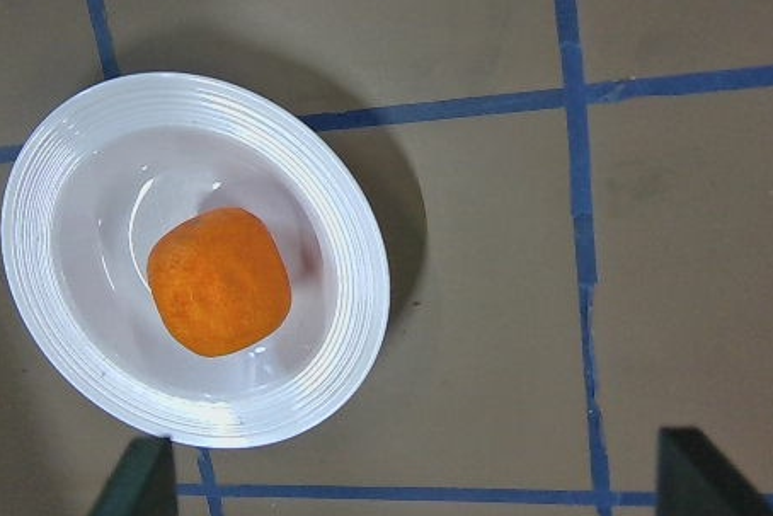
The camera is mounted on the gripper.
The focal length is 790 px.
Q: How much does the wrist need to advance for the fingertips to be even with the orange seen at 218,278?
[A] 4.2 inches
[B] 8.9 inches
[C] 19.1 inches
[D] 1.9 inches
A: B
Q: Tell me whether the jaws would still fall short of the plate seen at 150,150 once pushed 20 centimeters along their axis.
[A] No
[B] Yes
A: B
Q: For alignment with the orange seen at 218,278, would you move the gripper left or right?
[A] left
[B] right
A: A
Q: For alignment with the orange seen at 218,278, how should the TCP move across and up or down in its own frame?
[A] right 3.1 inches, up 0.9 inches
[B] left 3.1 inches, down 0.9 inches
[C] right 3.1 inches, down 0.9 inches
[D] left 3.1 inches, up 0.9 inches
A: B
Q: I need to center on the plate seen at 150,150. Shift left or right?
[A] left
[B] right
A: A
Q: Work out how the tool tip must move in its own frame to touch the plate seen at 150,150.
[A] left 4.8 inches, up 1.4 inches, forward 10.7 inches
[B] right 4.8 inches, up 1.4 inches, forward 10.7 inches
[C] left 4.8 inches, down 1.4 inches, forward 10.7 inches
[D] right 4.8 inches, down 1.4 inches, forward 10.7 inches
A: A
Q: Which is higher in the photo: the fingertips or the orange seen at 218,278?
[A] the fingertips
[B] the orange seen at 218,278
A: B
